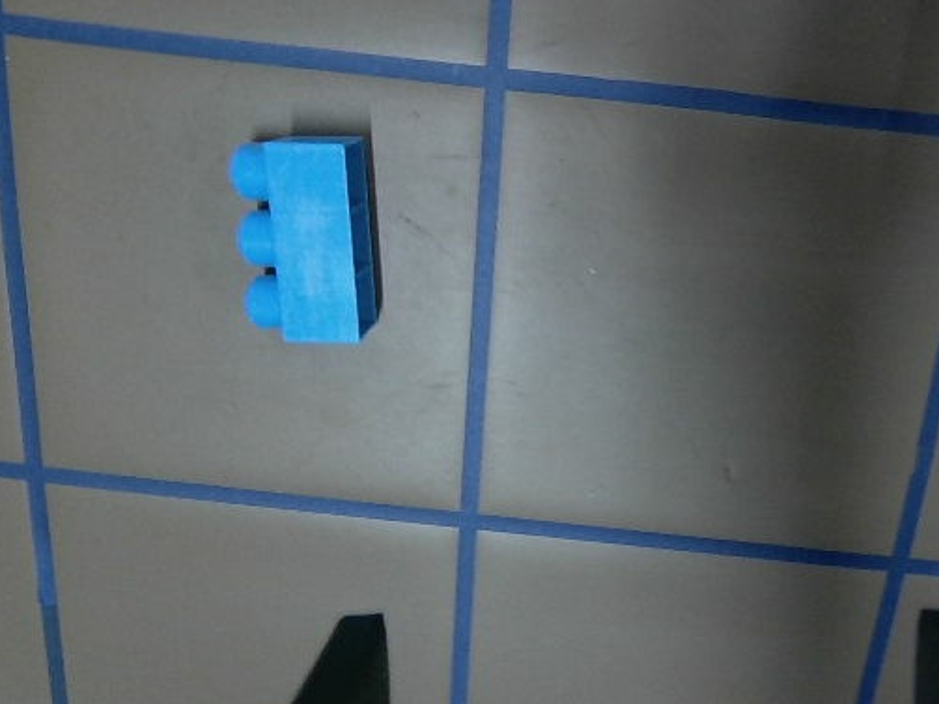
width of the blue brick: 6.1 centimeters
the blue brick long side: 9.6 centimeters
